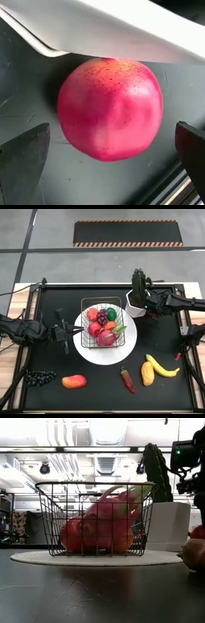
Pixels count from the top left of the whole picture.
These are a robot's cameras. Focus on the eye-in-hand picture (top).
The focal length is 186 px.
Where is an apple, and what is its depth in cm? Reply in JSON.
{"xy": [110, 108], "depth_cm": 10.6}
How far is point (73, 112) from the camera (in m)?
0.12
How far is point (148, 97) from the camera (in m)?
0.12
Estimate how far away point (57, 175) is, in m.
0.17
